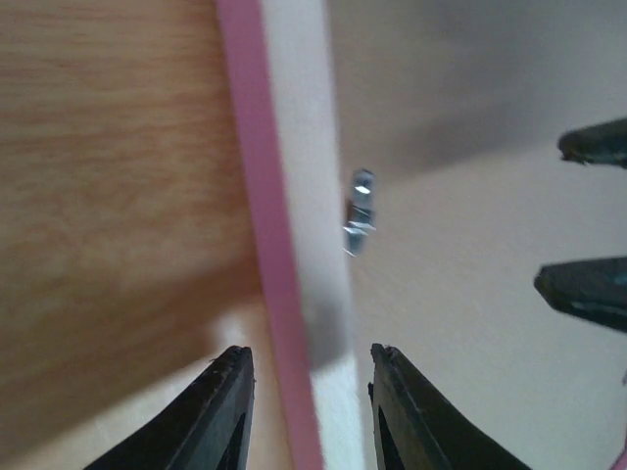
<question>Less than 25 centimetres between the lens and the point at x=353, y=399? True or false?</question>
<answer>True.</answer>
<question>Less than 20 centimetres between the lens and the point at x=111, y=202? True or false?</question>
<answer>True.</answer>
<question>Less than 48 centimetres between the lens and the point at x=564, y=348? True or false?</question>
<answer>True.</answer>
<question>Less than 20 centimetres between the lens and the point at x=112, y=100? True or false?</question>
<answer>True.</answer>
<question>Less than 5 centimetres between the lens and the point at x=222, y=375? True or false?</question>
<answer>False.</answer>
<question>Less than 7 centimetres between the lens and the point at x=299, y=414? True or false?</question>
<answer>False.</answer>
